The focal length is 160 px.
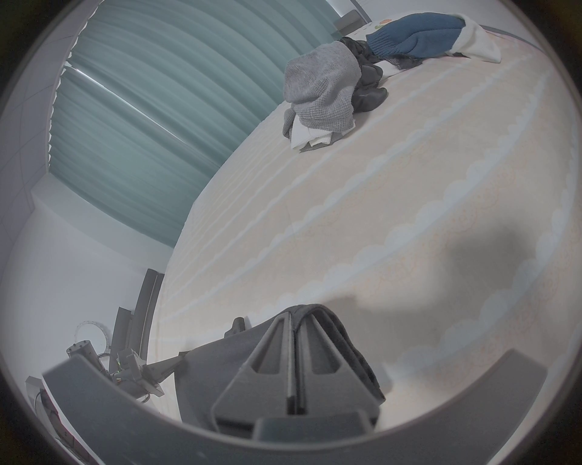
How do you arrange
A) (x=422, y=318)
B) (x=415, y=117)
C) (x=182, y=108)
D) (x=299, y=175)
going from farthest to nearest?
(x=182, y=108) → (x=299, y=175) → (x=415, y=117) → (x=422, y=318)

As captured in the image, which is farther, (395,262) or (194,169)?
(194,169)

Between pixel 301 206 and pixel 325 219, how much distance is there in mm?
47

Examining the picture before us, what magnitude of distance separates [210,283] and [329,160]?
295mm

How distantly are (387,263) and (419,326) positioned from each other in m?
0.047

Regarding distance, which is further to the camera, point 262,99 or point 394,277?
point 262,99

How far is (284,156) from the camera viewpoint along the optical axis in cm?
30.7

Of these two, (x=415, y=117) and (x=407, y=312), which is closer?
(x=407, y=312)

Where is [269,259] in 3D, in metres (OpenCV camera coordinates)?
(-0.025, 0.032, 0.188)

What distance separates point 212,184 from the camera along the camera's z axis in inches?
37.74

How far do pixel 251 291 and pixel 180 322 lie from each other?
303 mm

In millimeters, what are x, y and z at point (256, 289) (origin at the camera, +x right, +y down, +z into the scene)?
(-41, 67, 179)

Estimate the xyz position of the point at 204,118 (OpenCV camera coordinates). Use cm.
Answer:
(-72.4, -96.2, 103.3)

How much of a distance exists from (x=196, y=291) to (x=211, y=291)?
89 millimetres

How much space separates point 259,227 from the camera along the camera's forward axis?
240 millimetres

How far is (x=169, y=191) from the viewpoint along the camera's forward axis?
1.474 meters

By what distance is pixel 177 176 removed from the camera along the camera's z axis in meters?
1.365

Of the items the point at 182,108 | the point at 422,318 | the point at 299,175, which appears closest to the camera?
the point at 422,318

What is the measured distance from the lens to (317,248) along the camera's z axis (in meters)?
0.148

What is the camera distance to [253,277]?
0.193 m

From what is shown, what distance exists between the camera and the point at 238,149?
951 millimetres

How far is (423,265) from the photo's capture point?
82 millimetres

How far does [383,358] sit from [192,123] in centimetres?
166.3
